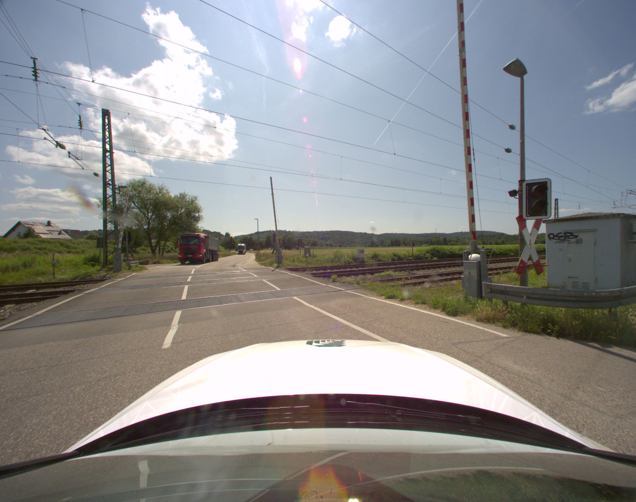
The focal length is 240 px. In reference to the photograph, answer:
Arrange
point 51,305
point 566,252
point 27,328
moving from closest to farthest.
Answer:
point 27,328, point 51,305, point 566,252

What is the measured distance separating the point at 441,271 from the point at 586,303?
11605 mm

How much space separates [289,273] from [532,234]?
1156cm

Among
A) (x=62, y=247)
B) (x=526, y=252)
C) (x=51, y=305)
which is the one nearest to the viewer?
(x=526, y=252)

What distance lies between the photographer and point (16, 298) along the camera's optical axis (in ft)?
30.2

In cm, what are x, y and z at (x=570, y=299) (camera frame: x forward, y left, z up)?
(414, -431, -86)

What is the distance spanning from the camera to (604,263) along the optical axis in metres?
7.17

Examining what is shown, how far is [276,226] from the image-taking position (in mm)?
20807

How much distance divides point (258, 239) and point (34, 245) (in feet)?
111

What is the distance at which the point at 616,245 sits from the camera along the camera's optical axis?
275 inches

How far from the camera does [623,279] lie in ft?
23.2

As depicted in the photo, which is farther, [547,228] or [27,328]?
[547,228]

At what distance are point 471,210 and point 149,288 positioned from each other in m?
11.9

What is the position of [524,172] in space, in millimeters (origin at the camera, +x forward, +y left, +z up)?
(5671, -4806, 1818)

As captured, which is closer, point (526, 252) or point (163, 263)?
point (526, 252)

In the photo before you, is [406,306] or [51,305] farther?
[51,305]

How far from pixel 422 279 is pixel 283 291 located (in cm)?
777

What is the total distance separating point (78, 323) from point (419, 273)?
48.8 feet

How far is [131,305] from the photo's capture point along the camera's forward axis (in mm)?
7234

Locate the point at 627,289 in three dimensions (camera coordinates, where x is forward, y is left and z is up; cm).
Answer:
(422, -542, -70)

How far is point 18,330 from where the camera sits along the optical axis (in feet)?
16.7

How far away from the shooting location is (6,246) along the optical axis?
3238 centimetres

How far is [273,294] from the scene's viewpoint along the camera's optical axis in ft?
27.7
